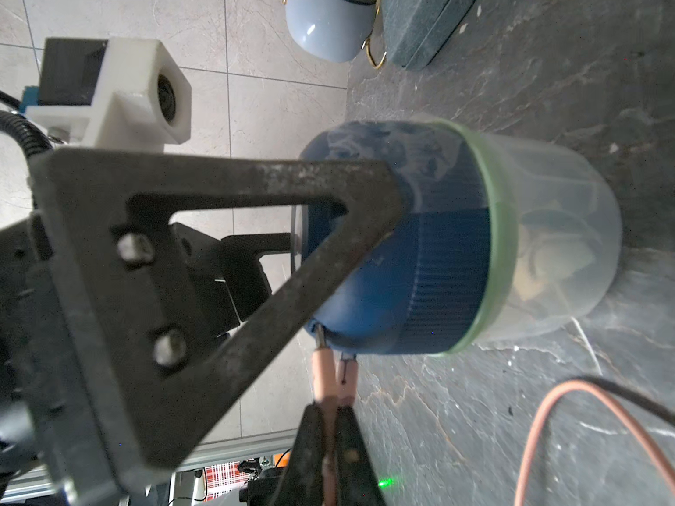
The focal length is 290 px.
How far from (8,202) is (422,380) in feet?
2.07

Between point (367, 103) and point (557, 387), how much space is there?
0.32 m

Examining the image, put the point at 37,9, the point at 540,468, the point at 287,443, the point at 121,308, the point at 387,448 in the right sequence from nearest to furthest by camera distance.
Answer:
the point at 121,308
the point at 540,468
the point at 387,448
the point at 37,9
the point at 287,443

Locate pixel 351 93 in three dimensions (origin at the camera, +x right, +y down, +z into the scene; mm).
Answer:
(19, -210, 415)

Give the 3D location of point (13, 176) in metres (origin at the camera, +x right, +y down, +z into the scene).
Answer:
(-0.487, -0.107, 0.434)

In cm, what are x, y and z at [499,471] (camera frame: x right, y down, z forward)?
(9.2, 11.5, 16.8)

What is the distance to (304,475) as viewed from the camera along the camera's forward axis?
6.1cm

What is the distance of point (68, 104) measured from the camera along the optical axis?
0.366ft

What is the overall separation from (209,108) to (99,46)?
1.311 feet

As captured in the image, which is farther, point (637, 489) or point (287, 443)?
point (287, 443)

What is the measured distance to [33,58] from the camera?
39.8 cm

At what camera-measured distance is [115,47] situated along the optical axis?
11.5 cm

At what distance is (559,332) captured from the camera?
13.4cm

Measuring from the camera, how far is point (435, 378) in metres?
0.23

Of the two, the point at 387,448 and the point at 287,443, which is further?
the point at 287,443

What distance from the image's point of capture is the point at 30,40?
0.39 metres

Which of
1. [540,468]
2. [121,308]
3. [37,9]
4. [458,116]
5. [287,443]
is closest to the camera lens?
[121,308]

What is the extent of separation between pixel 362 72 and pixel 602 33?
0.29 m

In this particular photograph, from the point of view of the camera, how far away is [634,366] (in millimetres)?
108

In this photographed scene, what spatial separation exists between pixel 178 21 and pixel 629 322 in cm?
57.6

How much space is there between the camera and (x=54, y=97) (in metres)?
0.11

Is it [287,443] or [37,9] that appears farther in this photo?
[287,443]
